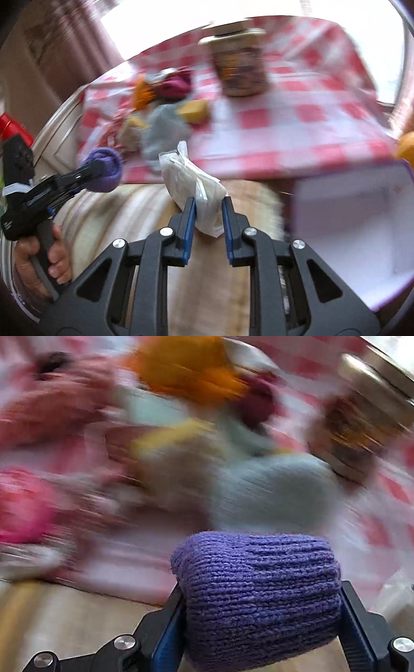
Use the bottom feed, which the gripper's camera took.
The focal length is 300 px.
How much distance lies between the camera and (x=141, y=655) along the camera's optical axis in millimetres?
69

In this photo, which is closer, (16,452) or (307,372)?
(16,452)

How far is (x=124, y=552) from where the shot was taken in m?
0.194

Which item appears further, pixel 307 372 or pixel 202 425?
pixel 307 372

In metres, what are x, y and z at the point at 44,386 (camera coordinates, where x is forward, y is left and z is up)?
(0.217, 0.149, 0.101)

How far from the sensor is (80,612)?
143 mm

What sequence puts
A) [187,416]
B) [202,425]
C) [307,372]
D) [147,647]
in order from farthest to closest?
[307,372] → [187,416] → [202,425] → [147,647]

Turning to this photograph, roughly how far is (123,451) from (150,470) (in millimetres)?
29

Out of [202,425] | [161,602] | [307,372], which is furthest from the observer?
[307,372]

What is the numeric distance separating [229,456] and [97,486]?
0.368ft

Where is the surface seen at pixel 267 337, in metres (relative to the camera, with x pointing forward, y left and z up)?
(0.517, -0.107, 0.338)

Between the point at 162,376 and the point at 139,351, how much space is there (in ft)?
0.193

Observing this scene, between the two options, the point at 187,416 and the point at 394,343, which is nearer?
the point at 187,416

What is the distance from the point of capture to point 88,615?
144mm

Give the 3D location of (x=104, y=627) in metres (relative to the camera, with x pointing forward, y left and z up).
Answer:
(0.140, 0.057, -0.064)

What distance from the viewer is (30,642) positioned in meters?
0.113

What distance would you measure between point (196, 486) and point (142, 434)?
0.056 m

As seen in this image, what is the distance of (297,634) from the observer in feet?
0.261

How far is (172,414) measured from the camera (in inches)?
9.45

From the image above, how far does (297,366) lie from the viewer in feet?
1.797

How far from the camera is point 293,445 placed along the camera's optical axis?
0.354 metres

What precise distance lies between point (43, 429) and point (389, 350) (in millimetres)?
774

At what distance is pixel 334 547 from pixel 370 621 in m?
0.200
